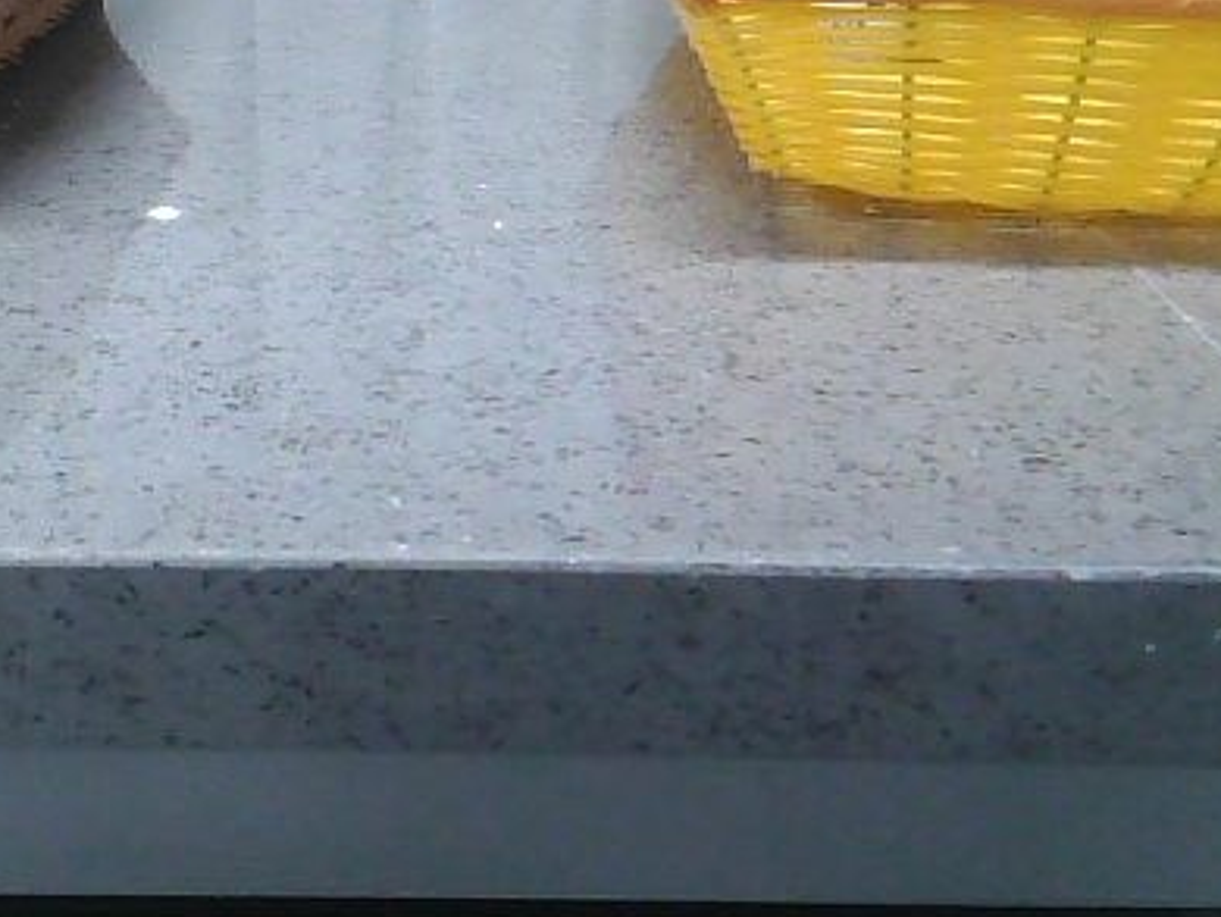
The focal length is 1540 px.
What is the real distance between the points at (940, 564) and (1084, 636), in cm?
2.7
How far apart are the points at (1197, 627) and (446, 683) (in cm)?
12.4
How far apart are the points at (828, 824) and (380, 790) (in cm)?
8.6
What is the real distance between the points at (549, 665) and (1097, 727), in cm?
9.3
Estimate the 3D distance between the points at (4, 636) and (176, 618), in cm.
3.0
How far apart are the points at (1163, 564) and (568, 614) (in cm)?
9.7
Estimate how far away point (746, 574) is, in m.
0.25
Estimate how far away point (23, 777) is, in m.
0.29
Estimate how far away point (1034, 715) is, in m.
0.26
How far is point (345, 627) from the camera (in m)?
0.26
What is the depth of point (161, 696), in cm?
26.2
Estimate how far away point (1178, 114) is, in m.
0.35
